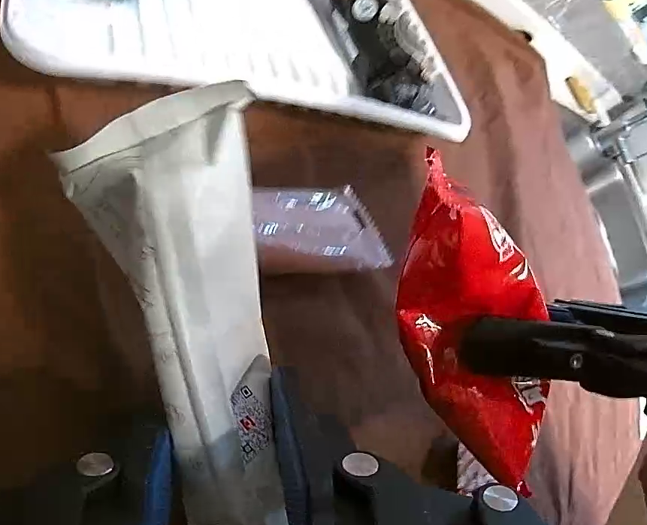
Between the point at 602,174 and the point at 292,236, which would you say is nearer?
the point at 292,236

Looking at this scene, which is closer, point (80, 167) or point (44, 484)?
point (44, 484)

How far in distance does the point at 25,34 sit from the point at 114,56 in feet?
0.11

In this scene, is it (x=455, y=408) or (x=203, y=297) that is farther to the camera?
(x=455, y=408)

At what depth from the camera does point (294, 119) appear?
23.3cm

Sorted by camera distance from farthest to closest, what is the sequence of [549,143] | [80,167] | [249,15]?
[549,143]
[249,15]
[80,167]

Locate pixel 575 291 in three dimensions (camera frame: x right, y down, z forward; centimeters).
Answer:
(25.0, 2.7, 41.2)

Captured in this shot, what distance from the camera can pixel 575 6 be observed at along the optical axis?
555 millimetres

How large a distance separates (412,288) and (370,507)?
85 millimetres

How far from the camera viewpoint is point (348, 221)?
0.22 m

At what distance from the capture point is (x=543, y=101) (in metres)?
0.55

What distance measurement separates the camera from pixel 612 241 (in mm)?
1103

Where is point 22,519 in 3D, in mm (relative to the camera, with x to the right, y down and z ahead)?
(-44, 41, 53)

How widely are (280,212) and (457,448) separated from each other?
0.16 metres

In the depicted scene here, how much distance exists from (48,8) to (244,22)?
112mm

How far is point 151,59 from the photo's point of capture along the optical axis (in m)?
0.15

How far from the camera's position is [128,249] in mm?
88

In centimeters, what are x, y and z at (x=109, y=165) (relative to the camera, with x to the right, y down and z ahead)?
(-4.5, -2.1, 9.0)

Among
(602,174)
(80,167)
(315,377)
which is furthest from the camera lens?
(602,174)

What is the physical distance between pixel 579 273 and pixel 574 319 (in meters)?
0.30

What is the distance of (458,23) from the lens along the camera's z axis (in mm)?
436

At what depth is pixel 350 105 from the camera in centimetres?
22.0
